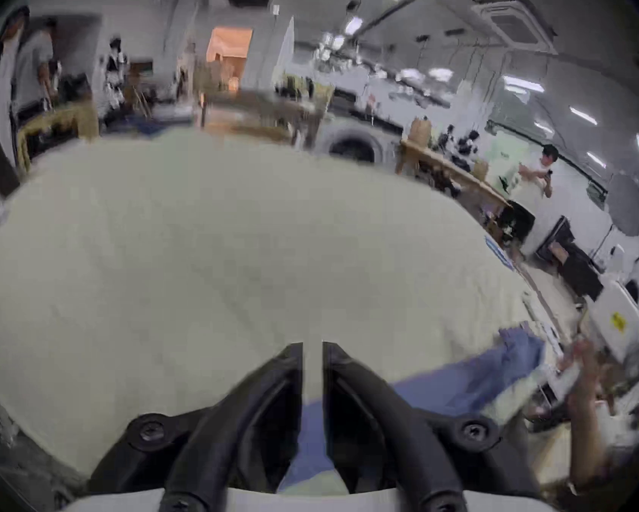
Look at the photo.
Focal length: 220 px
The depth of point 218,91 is 1.061 metres.
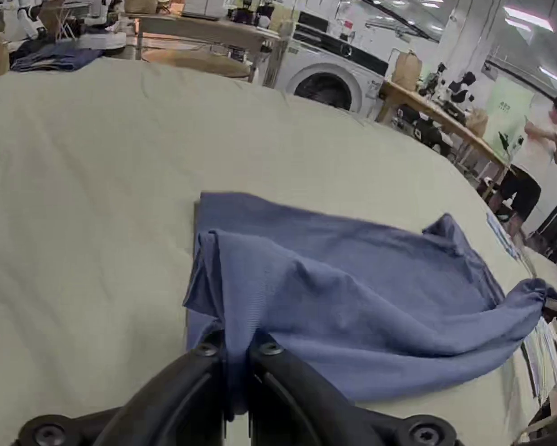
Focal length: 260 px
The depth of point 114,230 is 0.240 metres.
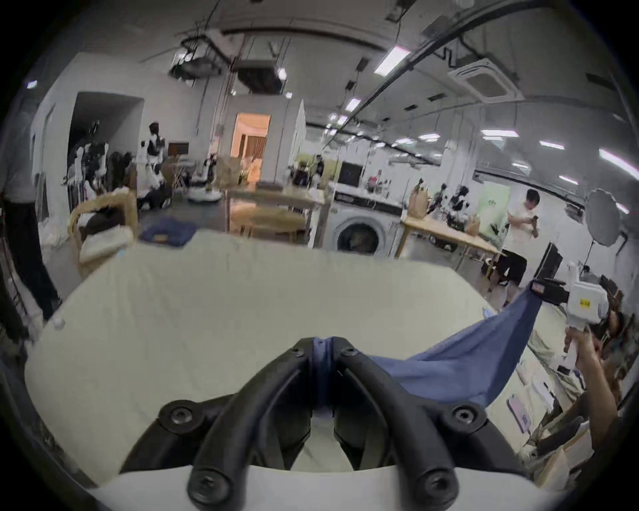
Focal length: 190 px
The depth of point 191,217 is 2.483 metres.
